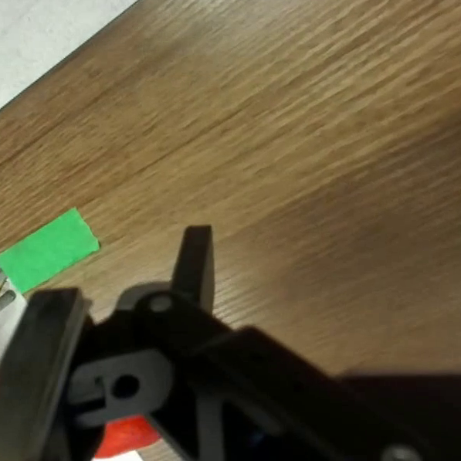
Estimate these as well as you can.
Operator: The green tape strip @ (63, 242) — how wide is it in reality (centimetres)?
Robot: roughly 2.3cm
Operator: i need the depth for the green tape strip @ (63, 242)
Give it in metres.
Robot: roughly 0.280m
